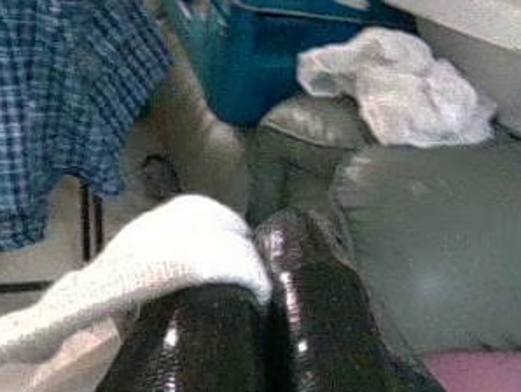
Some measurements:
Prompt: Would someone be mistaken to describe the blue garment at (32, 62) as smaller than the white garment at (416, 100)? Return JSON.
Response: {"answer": "yes"}

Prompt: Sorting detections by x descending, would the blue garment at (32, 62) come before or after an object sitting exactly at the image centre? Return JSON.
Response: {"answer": "after"}

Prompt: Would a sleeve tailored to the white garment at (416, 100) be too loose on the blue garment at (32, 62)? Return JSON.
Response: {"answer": "no"}

